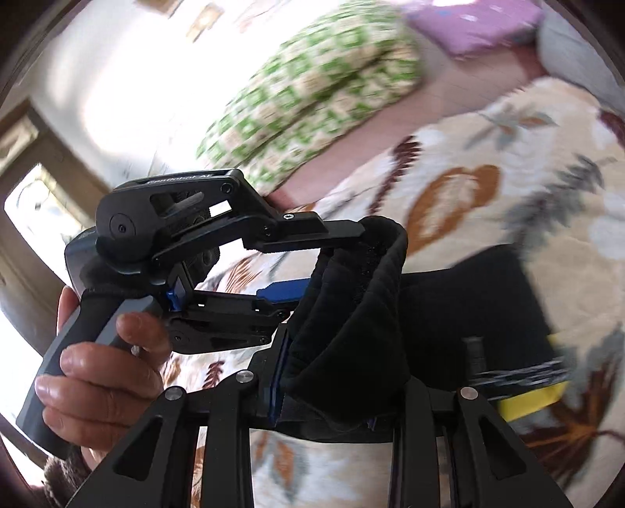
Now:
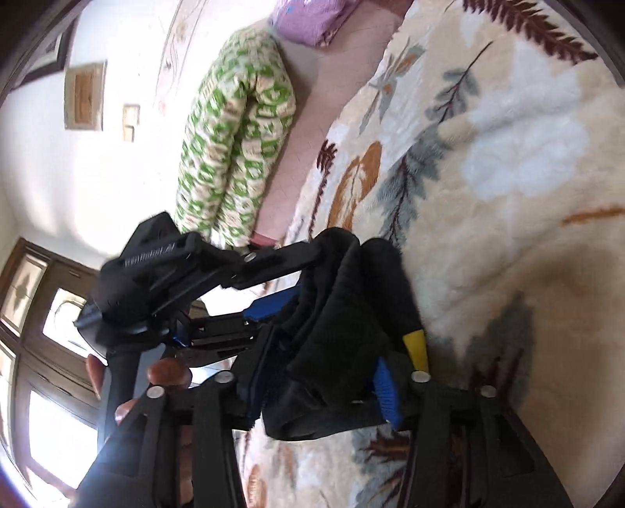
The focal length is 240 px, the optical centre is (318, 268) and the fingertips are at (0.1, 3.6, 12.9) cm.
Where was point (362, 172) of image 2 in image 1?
[472, 183]
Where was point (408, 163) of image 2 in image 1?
[548, 202]
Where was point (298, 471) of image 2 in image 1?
[308, 479]
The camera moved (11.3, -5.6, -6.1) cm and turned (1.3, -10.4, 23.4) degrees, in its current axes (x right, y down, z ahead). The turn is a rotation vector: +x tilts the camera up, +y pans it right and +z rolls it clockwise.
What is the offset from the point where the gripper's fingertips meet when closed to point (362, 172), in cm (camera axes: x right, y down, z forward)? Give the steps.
Same point in image 1: (472, 183)
Lens distortion: too large to triangulate
Estimated depth ≈ 25.8 cm
Right of the camera ≈ 5.0 cm
Down from the camera ≈ -11.0 cm
From the fingertips = (right, down, depth) − fingertips = (5.0, -11.0, 25.8) − (0.1, 3.6, 12.9) = (4.9, -14.6, 12.9) cm
Between the fingers? no
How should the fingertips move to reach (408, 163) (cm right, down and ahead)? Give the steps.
Same point in image 1: (548, 202)
Lens distortion: too large to triangulate
Estimated depth ≈ 16.9 cm
Right of the camera ≈ 7.2 cm
Down from the camera ≈ -8.4 cm
From the fingertips = (right, down, depth) − fingertips = (7.2, -8.4, 16.9) − (0.1, 3.6, 12.9) = (7.1, -12.0, 4.0) cm
Between the fingers? no
